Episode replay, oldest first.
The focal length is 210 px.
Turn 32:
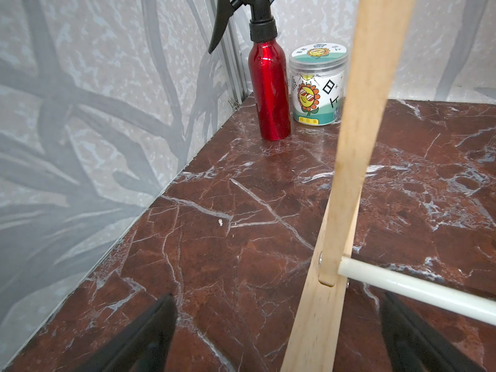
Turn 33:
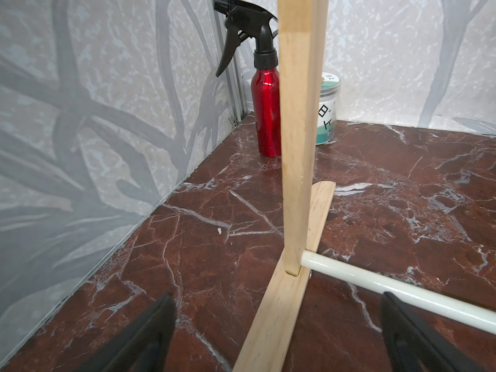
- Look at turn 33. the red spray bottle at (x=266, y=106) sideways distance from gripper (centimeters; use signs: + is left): 1.5
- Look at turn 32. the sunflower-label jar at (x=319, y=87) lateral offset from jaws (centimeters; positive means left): -5.8
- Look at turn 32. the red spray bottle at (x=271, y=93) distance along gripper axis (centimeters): 22.7
